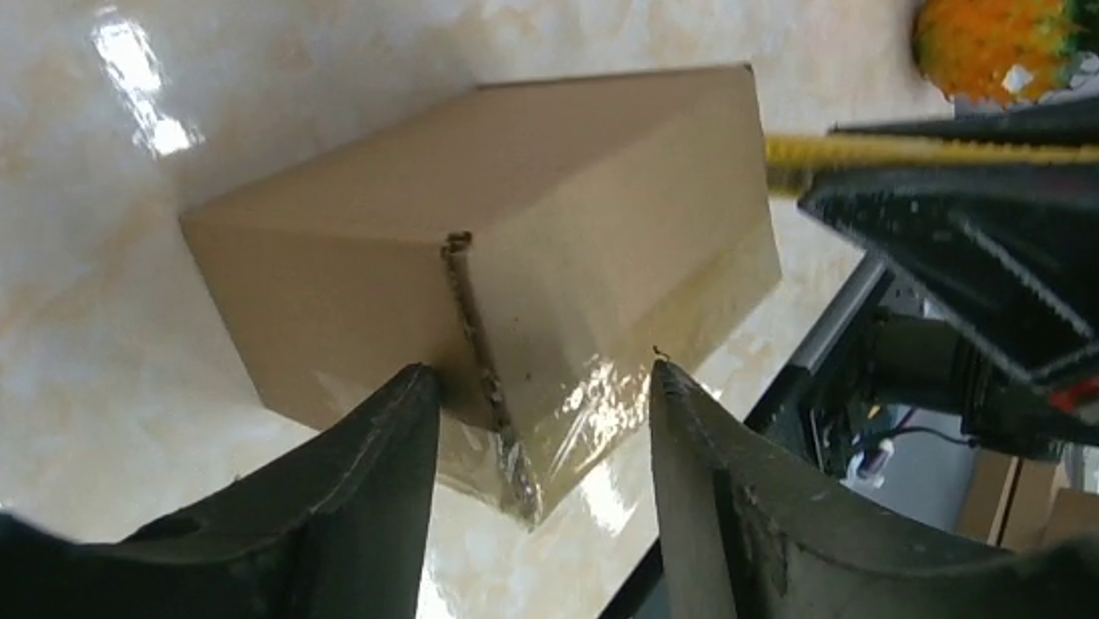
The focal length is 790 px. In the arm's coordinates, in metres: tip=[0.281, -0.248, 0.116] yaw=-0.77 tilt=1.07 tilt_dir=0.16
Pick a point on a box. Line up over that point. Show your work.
Box: pixel (529, 240)
Where the gripper would land: (541, 383)
Error right in the picture: about -0.005 m
Error up in the picture: about 0.028 m
Picture right, in the arm's axes = (cos(yaw), sin(yaw)) = (cos(-0.77), sin(-0.77)) = (0.718, -0.696)
Picture up, in the arm's axes = (-sin(yaw), cos(yaw)) = (0.696, 0.718)
Move = error right * picture right + error up * picture up = -0.005 * (0.718, -0.696) + 0.028 * (0.696, 0.718) = (0.016, 0.024) m
New position = tip + move = (0.281, -0.248) + (0.016, 0.024) = (0.297, -0.224) m
Length of the move = sqrt(0.016^2 + 0.024^2) = 0.029 m
Already lined up (within 0.02 m)? 0.029 >= 0.02, so no
